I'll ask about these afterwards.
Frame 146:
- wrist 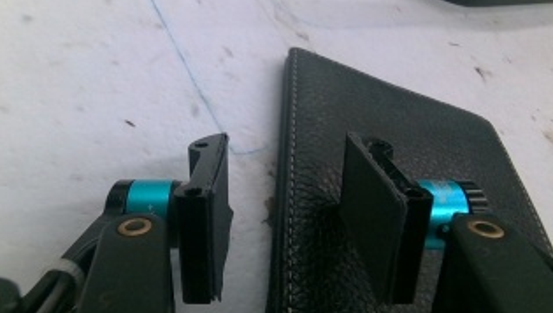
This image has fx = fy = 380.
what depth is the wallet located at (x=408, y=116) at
0.161 m
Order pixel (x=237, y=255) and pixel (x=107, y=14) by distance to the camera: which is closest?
Pixel (x=237, y=255)
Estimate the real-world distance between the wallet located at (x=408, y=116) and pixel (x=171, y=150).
0.099 m
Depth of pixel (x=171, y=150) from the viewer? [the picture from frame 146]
0.114 m
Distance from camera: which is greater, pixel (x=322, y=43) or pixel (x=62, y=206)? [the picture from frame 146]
Pixel (x=322, y=43)
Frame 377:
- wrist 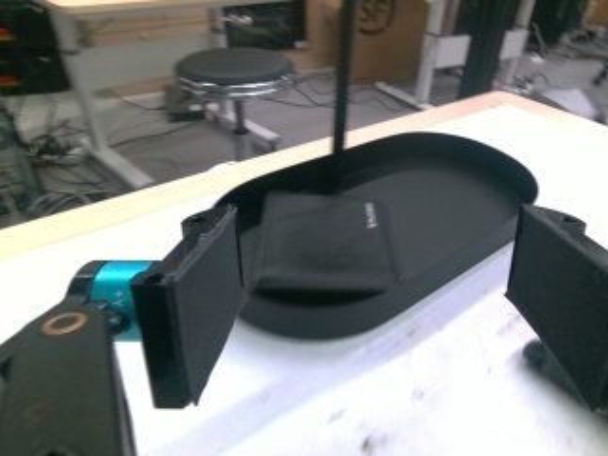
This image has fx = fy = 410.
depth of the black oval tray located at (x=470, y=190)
0.383 m
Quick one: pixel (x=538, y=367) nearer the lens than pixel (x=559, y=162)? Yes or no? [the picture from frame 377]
Yes
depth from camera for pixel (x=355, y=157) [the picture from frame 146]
0.098 m
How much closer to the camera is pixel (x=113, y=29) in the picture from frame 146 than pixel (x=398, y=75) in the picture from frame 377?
2.424 m
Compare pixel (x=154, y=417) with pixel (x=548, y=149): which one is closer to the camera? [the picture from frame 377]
Pixel (x=154, y=417)
